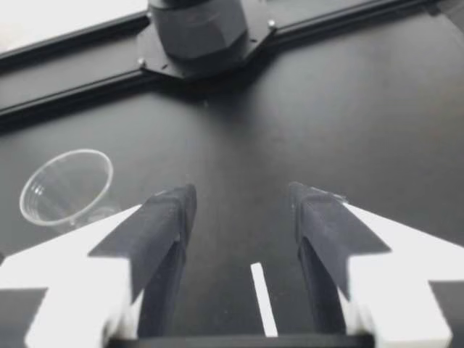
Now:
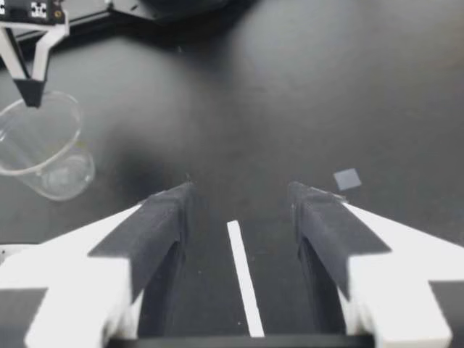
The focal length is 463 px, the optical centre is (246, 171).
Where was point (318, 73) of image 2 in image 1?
[333, 124]
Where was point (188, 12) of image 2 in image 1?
[213, 70]
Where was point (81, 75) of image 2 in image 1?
[115, 128]
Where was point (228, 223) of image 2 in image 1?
[252, 265]
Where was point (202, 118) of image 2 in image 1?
[226, 167]
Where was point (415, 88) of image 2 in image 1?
[424, 137]
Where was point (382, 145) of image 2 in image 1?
[394, 191]
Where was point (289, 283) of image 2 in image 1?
[309, 322]
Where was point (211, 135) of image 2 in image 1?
[234, 182]
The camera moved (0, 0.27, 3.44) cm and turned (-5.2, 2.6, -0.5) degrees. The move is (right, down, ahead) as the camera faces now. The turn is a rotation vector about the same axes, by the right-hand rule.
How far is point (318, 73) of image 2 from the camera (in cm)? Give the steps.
Match in image 1: (333, 124)
Lens distortion: small
With the camera's turn undone = (333, 124) rotated by (5.2, -2.6, 0.5) degrees = (313, 82)
Parallax in y = 82 - 73 = 9 px, too small to triangulate
Depth by eye: about 46.7 cm
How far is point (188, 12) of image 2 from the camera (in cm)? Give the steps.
Match in image 1: (213, 70)
Lens distortion: small
With the camera's turn undone = (213, 70) rotated by (5.2, -2.6, 0.5) degrees = (192, 24)
Parallax in y = 24 - 12 = 12 px
Pixels from centre = 24 - 171 = -147 px
Depth = (focal length * move down - pixels from centre * move ahead) / parallax = (463 * 0.27 - (-147) * 3.44) / 12 = (125.01 - (-505.68)) / 12 = 630.69 / 12 = 52.6 cm
